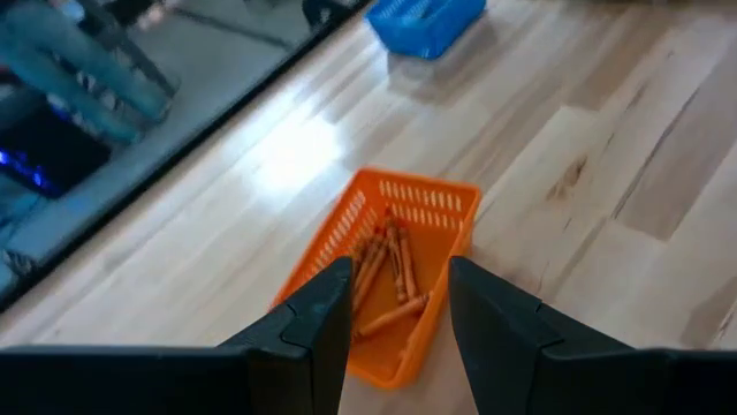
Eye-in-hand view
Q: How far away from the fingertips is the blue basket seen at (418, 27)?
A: 0.412 m
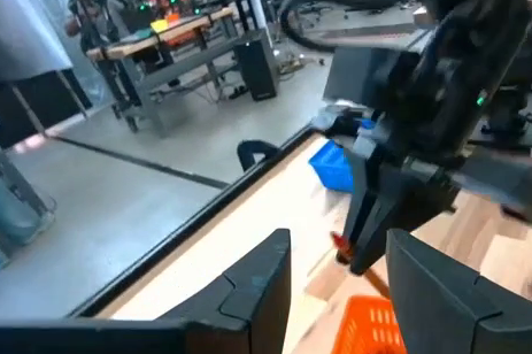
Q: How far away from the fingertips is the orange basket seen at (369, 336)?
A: 0.282 m
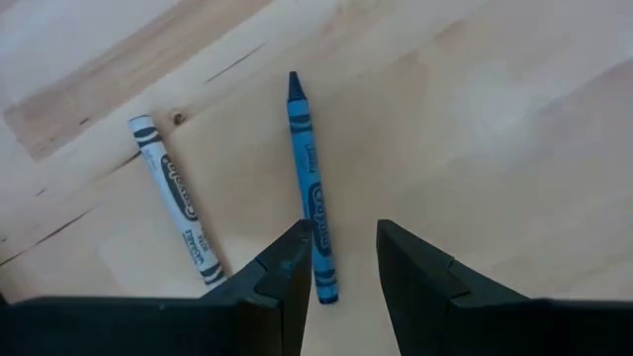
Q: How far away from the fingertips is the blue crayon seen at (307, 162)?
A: 0.031 m
